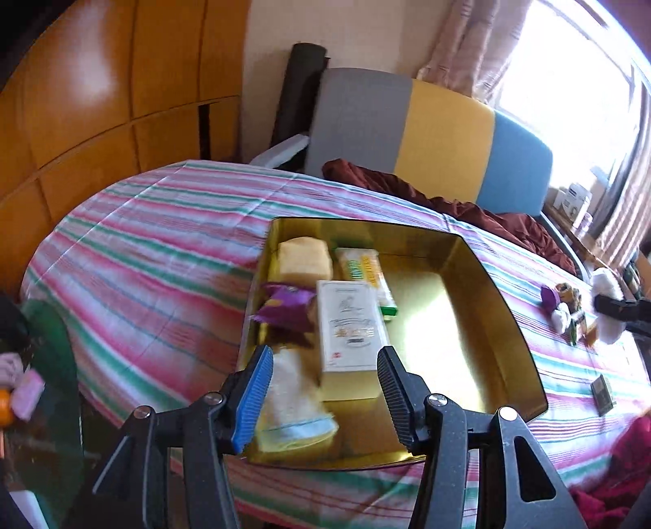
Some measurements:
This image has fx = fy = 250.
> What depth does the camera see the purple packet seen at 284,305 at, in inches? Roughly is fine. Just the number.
9
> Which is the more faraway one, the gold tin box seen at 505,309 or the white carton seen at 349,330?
gold tin box
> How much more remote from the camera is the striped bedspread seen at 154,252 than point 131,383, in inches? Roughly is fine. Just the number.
5
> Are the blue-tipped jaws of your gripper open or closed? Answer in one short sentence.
The gripper's jaws are open.
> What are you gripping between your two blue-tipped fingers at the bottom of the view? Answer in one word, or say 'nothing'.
Nothing
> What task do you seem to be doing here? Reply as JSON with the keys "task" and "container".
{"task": "moving small items into or out of a container", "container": "gold tray"}
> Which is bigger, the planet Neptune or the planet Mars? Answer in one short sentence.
Neptune is much bigger than Mars.
